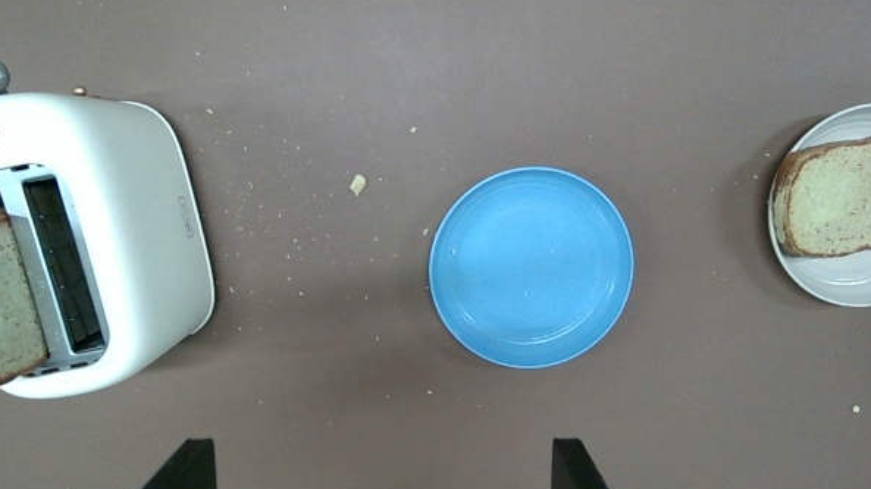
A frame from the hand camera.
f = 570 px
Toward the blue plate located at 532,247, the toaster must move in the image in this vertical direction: down.
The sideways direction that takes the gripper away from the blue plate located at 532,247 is left.
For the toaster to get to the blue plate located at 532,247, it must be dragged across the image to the right.
